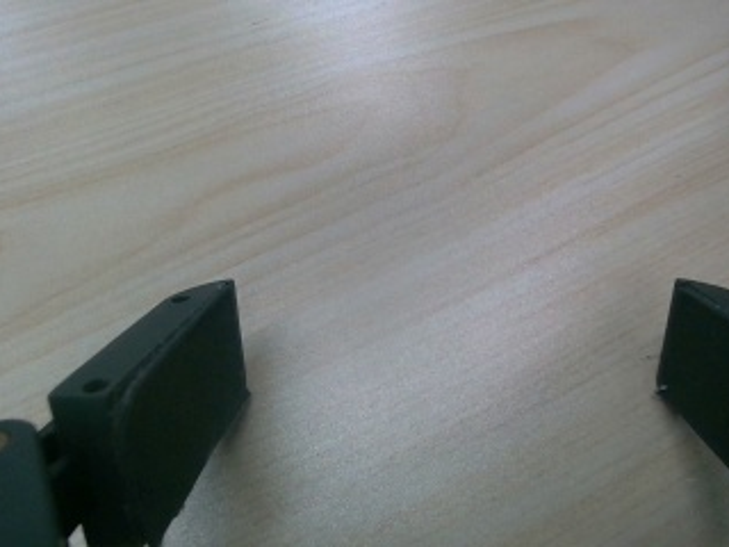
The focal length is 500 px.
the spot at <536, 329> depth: 11.0cm.
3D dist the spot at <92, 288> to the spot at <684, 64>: 17.7cm.
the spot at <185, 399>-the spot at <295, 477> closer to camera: The spot at <185, 399>.
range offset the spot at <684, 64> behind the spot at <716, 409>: 6.9cm.
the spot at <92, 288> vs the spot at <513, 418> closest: The spot at <513, 418>.
